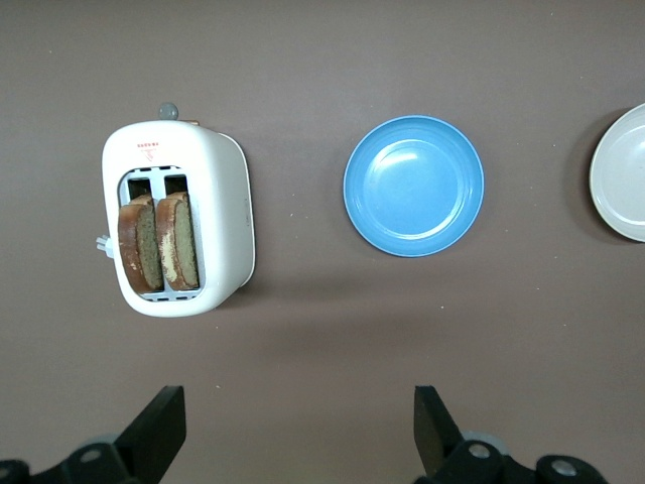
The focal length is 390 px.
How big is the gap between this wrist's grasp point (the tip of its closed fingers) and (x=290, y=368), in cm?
47.4

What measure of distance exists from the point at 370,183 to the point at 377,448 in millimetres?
427

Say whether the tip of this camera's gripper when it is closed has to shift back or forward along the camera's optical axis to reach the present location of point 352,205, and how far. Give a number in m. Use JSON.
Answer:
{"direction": "forward", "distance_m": 0.397}

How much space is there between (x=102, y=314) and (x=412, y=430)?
1.736 feet

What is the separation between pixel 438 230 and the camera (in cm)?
56.8

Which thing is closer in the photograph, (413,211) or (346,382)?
(413,211)

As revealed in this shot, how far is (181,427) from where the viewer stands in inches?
5.83

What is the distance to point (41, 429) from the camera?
2.122ft

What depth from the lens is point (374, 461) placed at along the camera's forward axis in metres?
0.637

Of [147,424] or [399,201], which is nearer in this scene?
[147,424]

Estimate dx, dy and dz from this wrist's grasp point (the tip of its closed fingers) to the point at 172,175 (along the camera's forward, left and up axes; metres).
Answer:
(0.258, 0.155, 0.138)

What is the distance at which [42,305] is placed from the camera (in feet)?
2.018

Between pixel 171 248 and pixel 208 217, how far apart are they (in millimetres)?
55

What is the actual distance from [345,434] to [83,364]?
0.440 metres

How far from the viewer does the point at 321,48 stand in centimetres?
54.7

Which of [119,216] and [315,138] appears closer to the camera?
[119,216]

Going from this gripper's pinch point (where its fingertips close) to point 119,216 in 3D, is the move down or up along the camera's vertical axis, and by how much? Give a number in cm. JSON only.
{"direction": "up", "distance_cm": 9.2}

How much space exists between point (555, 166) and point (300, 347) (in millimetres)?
465

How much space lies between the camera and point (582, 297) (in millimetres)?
588

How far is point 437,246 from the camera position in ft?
1.851

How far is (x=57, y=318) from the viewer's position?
0.617 metres

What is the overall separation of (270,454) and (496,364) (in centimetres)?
39.3

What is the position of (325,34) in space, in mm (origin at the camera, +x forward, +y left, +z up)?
(545, 1, 297)

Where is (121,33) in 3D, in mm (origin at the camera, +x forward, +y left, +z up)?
(552, 292, 303)

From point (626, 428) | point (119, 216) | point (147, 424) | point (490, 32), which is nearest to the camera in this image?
point (147, 424)

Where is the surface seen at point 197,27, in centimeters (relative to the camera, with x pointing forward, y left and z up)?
(54.8, 18.2, 30.9)

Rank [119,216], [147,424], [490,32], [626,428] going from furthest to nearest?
[626,428], [490,32], [119,216], [147,424]
